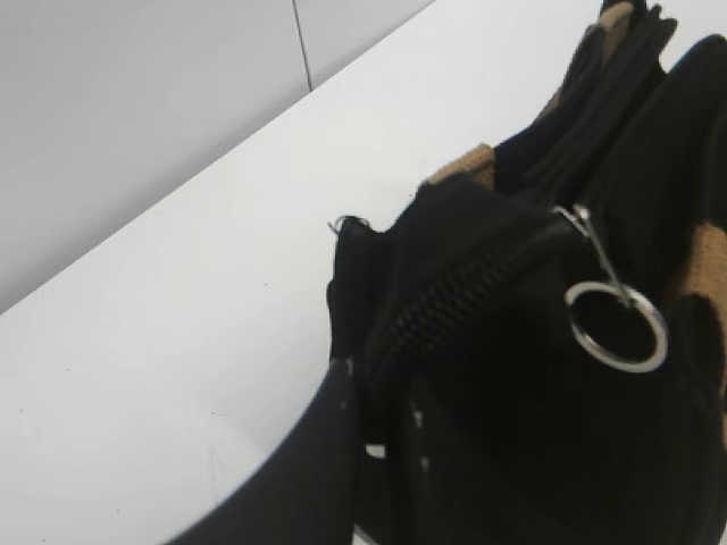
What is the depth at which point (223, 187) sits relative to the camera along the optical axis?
1.606ft

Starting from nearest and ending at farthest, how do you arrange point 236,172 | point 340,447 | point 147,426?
1. point 340,447
2. point 147,426
3. point 236,172

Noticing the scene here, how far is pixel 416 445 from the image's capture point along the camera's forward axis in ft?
0.273

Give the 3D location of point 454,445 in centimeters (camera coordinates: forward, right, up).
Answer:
(8.4, 1.3, -2.9)

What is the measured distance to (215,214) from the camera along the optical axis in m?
0.471

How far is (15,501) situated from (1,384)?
8.6cm

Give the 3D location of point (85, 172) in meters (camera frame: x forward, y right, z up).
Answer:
(0.444, -0.222, 0.067)

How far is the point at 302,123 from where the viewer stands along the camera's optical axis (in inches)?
21.12

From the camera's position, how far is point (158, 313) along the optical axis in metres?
0.415

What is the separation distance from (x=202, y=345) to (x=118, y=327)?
0.218 feet

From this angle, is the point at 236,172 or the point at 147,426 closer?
the point at 147,426

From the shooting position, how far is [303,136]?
524 mm

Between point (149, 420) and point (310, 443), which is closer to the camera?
point (310, 443)

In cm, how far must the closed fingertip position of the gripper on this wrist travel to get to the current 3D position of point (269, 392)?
27.0

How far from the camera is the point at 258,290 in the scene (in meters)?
0.424

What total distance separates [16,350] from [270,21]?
0.339 meters

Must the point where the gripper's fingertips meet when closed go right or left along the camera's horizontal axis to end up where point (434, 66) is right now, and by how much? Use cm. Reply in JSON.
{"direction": "right", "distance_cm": 6.9}

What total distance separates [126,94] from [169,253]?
4.99 inches

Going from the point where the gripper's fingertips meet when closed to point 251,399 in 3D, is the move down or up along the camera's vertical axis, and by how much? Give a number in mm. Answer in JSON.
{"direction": "down", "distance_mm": 63}

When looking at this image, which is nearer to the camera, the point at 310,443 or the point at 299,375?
the point at 310,443

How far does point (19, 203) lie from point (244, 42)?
0.737 feet

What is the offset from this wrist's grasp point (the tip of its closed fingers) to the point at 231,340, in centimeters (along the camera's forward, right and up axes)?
(27.9, -9.9, -2.7)

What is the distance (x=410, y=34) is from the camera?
625 millimetres

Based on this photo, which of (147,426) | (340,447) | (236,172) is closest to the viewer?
(340,447)

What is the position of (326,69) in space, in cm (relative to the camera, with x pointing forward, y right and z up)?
(59.5, -4.2, 19.9)

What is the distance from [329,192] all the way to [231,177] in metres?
0.093

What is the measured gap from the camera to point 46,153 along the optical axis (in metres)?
0.411
